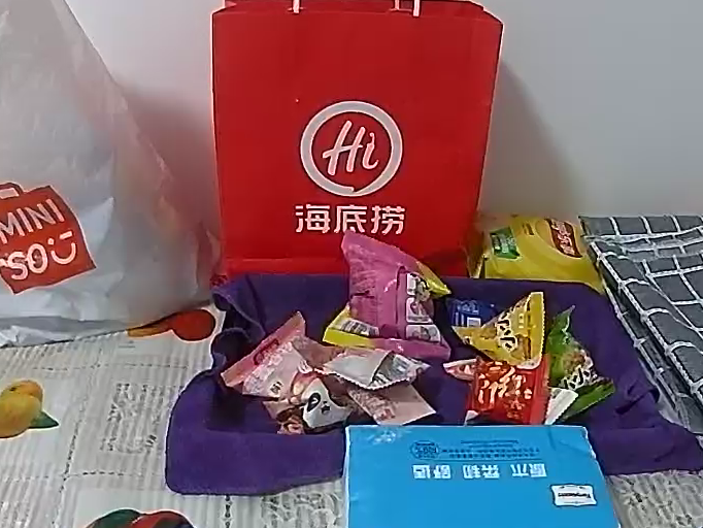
> Compared with 5 cm, is the white logo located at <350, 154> wider? True or false?
True.
> Someone wants to drag the white logo to the purple cloth located at <225, 447>. Do they drag it right or left in the picture?
left
> The white logo remains still. In the picture, must the purple cloth located at <225, 447> travel down or up to get to it?
up
> The purple cloth located at <225, 447> doesn't move, so does the yellow crisp bag located at <516, 246> have to travel farther from the camera or closer to the camera to get to it?
closer
> To get to the white logo, must the yellow crisp bag located at <516, 246> move right or left in the picture?
left
